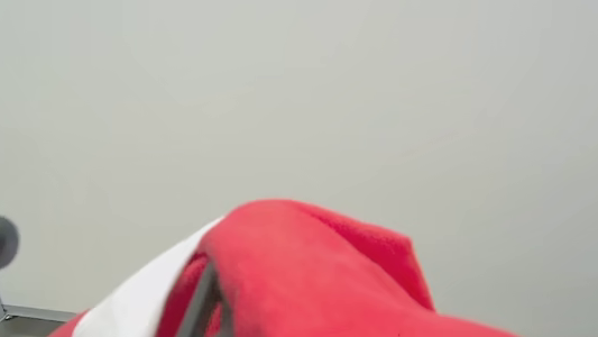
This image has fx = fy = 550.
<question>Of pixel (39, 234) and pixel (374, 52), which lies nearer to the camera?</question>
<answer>pixel (374, 52)</answer>
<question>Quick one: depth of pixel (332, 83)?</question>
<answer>0.631 m</answer>
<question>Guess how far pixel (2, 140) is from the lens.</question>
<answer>0.761 m</answer>
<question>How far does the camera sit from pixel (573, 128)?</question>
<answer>0.593 m</answer>
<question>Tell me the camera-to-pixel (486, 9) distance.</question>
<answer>0.573 m</answer>
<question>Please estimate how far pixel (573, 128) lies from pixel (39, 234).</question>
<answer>0.728 m</answer>
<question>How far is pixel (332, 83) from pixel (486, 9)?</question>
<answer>0.168 m</answer>
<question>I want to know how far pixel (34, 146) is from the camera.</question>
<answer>0.753 m</answer>
